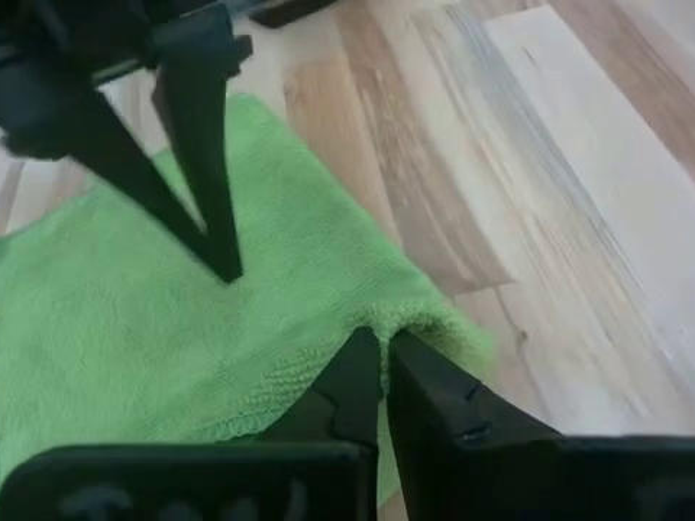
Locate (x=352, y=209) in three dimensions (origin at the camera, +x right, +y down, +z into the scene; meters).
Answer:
(0.002, -0.025, 0.229)

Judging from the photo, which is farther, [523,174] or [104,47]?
[523,174]

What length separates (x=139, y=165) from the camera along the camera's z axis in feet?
0.453

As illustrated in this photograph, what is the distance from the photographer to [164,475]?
34 mm

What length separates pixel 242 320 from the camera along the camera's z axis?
0.208 metres

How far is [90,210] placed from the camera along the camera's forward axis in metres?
0.257

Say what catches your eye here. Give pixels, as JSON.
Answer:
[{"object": "green towel", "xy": [436, 326]}]

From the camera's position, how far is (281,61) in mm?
319

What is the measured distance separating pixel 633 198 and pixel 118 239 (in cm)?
25.4

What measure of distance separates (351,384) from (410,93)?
240 millimetres

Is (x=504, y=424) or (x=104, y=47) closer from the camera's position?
(x=504, y=424)

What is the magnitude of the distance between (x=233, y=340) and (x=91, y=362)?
0.069 meters

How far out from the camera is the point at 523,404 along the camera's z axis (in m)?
0.176

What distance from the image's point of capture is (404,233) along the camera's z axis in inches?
8.91

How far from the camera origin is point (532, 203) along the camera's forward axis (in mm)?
224

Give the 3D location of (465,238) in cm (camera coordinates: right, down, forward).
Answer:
(5.4, -1.0, 21.9)

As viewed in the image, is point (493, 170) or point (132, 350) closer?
point (132, 350)

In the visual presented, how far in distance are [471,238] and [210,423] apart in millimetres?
139
